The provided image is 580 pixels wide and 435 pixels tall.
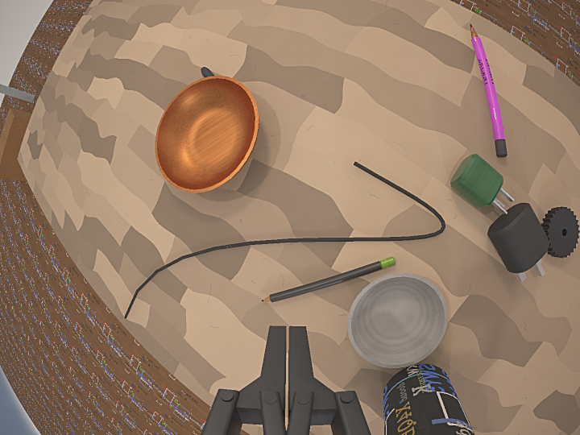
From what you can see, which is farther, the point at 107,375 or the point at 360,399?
the point at 107,375

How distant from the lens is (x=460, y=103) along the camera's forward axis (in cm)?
20.4

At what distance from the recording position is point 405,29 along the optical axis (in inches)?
8.51

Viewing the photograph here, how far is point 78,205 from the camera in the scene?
0.332m

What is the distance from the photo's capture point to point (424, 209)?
213 mm

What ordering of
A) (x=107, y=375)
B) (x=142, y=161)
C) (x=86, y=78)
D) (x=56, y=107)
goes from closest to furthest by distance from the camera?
1. (x=142, y=161)
2. (x=86, y=78)
3. (x=56, y=107)
4. (x=107, y=375)

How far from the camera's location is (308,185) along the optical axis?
24.0 centimetres

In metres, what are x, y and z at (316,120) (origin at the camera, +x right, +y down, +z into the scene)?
(0.024, -0.088, 0.239)

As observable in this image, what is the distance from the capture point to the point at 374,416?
0.712 ft

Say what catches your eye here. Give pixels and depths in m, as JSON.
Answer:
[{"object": "can", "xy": [423, 403], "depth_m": 0.148}, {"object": "pen", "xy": [331, 280], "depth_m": 0.226}, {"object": "plug", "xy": [479, 183], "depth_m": 0.171}, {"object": "bowl", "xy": [397, 320], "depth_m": 0.213}, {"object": "gear", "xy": [561, 231], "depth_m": 0.163}]

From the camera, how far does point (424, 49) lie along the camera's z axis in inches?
8.33

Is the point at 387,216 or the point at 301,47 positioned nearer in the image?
the point at 387,216

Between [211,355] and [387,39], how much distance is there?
1.235 ft

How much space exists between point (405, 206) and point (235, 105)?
0.185m

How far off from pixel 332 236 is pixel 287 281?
0.187 ft

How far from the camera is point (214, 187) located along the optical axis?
0.231 m

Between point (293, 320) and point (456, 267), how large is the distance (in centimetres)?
15.3

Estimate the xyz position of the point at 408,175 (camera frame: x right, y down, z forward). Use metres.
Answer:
(0.101, -0.036, 0.217)
